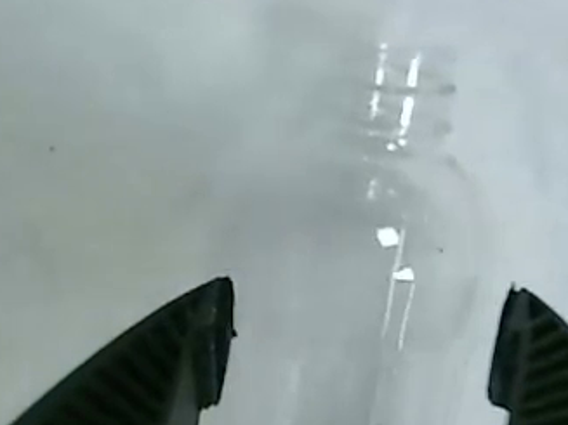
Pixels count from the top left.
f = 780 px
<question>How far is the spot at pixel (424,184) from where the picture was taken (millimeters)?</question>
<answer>154 mm</answer>
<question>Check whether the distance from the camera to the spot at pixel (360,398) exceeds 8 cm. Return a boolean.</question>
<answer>true</answer>
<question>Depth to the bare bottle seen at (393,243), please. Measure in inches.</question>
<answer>6.2 in</answer>
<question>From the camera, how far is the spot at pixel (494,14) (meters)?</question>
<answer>0.144 m</answer>
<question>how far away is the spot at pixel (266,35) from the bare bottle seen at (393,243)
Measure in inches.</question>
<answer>1.9 in</answer>
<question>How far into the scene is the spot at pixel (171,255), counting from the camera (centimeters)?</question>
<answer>16.1 cm</answer>
